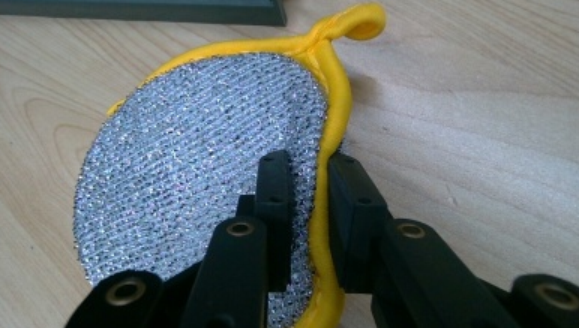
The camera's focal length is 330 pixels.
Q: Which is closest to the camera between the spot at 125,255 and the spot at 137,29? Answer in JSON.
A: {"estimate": "spot at 125,255"}
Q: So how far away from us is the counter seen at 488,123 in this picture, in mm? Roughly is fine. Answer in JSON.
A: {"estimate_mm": 121}
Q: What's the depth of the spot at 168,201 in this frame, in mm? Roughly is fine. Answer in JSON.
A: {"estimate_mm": 97}
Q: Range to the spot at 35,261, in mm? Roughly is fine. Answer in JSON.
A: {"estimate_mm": 151}
